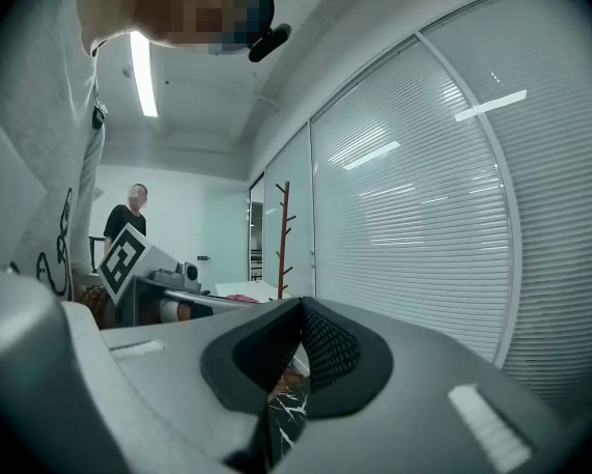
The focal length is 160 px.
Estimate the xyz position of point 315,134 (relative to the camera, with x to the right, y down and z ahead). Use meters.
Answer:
(0.180, -0.984, 1.313)

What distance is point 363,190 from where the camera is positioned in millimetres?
873

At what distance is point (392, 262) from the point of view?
71.1 cm

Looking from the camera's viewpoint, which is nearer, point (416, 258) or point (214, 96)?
point (416, 258)

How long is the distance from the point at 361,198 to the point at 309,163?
756mm

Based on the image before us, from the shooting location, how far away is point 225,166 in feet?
11.125

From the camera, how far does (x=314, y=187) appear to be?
51.50 inches

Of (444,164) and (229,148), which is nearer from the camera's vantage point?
(444,164)

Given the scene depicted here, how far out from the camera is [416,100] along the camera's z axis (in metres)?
0.520

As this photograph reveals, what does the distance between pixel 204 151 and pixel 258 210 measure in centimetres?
192.8

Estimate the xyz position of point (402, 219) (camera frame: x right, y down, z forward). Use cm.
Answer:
(52.1, -8.0, 66.5)

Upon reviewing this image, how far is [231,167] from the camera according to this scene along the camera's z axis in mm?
3468

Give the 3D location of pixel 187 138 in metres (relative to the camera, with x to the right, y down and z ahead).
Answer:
(-2.621, -2.262, 2.901)

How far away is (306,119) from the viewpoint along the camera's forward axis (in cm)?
145.1

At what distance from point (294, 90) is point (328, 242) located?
2.288 m

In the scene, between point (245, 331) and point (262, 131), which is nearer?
point (245, 331)

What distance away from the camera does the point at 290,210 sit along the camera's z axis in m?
1.686

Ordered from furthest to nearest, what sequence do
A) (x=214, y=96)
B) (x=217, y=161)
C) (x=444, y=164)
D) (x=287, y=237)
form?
(x=217, y=161)
(x=214, y=96)
(x=287, y=237)
(x=444, y=164)

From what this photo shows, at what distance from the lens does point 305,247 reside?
4.630ft

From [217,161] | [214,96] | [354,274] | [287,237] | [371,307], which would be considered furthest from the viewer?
[217,161]

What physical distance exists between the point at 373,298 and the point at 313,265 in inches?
22.61

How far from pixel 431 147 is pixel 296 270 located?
4.655 ft

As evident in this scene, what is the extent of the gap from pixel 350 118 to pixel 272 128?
78.34 inches
